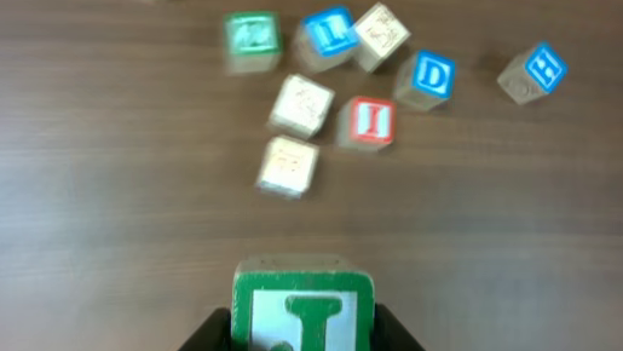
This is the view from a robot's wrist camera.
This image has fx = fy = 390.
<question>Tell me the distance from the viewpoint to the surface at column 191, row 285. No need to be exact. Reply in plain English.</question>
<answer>The range from the camera to the surface at column 191, row 285 is 27 cm.</answer>
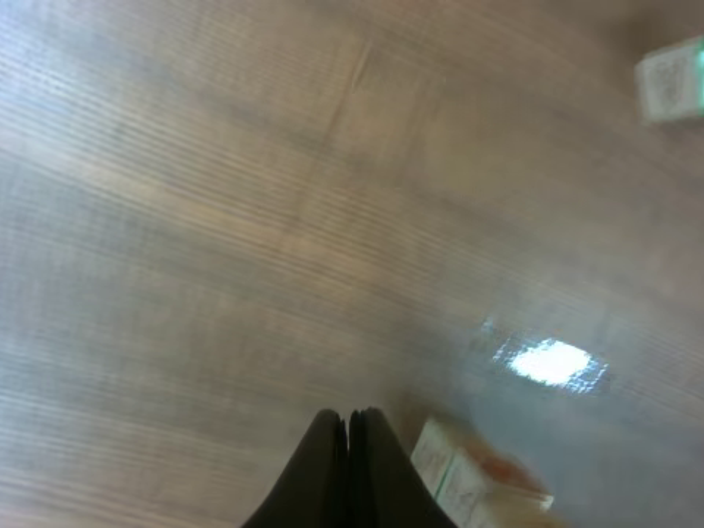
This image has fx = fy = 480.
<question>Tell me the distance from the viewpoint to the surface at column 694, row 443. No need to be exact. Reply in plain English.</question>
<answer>The range from the camera to the surface at column 694, row 443 is 27 cm.</answer>
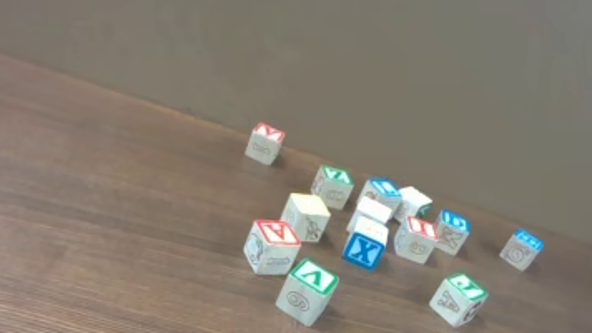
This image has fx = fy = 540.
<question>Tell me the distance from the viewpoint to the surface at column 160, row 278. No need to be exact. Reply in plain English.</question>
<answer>The range from the camera to the surface at column 160, row 278 is 36 cm.</answer>
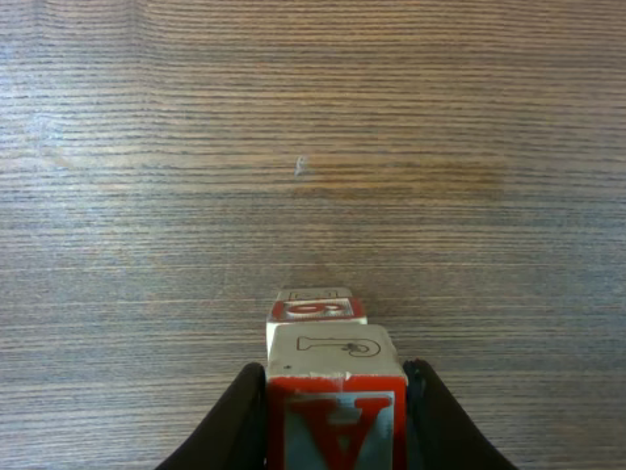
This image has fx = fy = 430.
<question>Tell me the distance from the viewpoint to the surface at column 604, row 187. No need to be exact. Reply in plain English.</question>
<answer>The range from the camera to the surface at column 604, row 187 is 18 cm.</answer>
